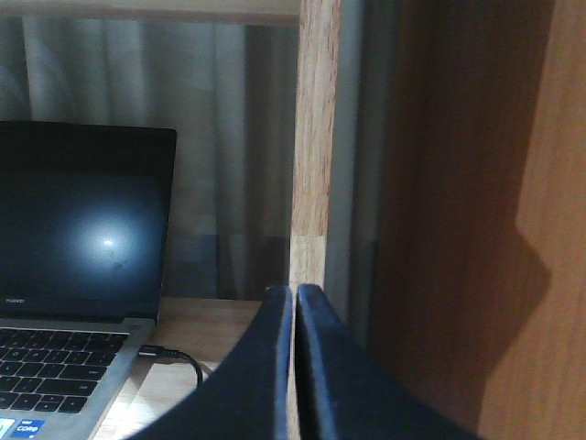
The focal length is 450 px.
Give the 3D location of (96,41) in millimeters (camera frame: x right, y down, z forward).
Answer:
(-250, -207, 588)

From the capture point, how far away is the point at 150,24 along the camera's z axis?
591 millimetres

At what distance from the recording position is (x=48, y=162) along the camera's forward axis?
0.524 m

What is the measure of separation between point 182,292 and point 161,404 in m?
0.269

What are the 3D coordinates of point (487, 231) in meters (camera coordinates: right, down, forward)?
(0.166, 0.024, 0.388)

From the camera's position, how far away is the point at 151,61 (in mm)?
589

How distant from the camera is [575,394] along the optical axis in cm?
28.0

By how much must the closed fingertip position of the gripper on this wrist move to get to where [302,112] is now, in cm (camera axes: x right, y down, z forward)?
(0.5, -7.5, 10.3)

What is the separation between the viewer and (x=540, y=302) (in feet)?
1.051

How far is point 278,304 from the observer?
0.339 feet

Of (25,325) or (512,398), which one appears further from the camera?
(25,325)

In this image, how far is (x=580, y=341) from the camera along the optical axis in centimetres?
27.2

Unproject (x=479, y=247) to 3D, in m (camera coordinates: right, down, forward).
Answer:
(0.164, 0.038, 0.400)

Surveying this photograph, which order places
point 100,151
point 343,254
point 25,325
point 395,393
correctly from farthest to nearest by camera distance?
point 343,254 > point 100,151 > point 25,325 > point 395,393

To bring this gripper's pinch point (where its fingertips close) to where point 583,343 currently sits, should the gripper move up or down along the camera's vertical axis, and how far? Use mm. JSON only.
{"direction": "down", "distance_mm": 51}

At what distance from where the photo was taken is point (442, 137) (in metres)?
0.483

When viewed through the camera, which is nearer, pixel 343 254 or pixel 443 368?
pixel 443 368

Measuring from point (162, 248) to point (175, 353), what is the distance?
0.124 meters

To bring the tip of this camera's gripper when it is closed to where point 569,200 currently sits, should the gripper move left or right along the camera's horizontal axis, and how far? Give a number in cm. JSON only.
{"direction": "right", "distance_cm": 17.3}

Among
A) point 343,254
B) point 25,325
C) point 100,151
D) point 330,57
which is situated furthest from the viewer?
point 343,254

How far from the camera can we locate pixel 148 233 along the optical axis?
515mm

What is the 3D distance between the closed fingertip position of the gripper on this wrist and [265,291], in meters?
0.557

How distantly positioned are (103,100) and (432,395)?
521 mm

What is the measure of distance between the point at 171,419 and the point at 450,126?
1.450 feet

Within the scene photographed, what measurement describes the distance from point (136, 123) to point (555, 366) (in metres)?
0.521

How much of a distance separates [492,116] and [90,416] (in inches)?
15.38

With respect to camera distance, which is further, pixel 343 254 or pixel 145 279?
pixel 343 254
